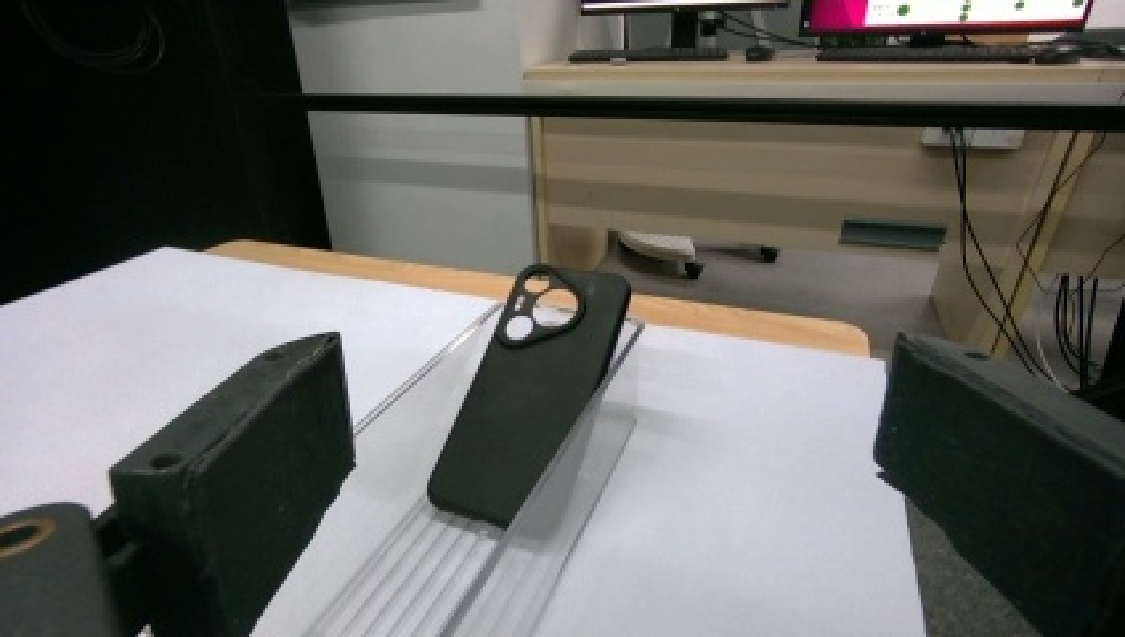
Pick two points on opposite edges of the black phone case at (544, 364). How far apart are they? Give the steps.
True size ~ 15.9 cm
Edge pixels: (478, 518), (584, 272)
Size in pixels = sqrt((584 - 478)**2 + (518 - 272)**2) = 268 px
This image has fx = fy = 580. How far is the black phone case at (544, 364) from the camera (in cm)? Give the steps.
Depth = focal length * true size / size in pixels = 580 * 15.9 / 268 = 34.4 cm
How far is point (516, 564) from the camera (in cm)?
21.5
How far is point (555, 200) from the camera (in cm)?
166.0
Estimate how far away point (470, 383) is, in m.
0.35
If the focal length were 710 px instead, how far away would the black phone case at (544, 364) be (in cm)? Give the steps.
Depth = focal length * true size / size in pixels = 710 * 15.9 / 268 = 42.1 cm
